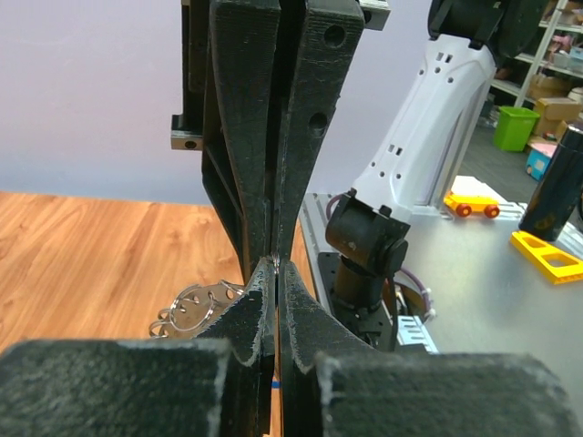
The camera sees the spot at <265, 88> at a depth of 144mm.
distance from the spot at <155, 301> to the spot at <153, 315> is roughly 22mm
A string stretched from the spot at <444, 266> to the spot at <438, 321> would measure 136mm.
